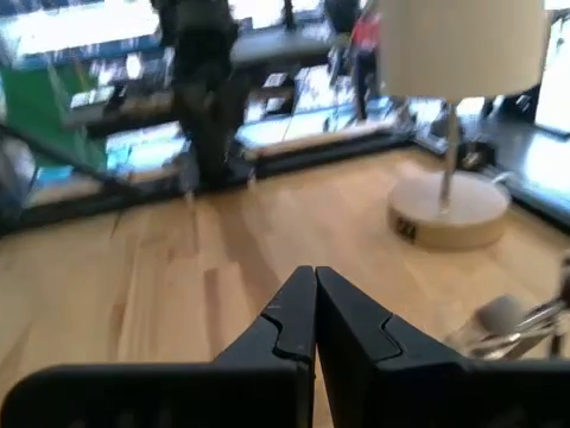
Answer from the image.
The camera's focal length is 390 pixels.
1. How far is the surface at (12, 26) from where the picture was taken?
2528 mm from the camera.
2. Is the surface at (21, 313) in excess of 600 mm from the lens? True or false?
false
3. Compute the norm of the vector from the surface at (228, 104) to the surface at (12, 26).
Best guess: 3010 mm.
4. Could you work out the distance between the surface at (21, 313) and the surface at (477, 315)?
Just about 478 mm.
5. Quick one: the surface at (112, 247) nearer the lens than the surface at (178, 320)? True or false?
false
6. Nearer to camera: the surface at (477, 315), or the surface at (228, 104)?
Should be the surface at (477, 315).
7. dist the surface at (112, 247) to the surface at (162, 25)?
roughly 311 mm
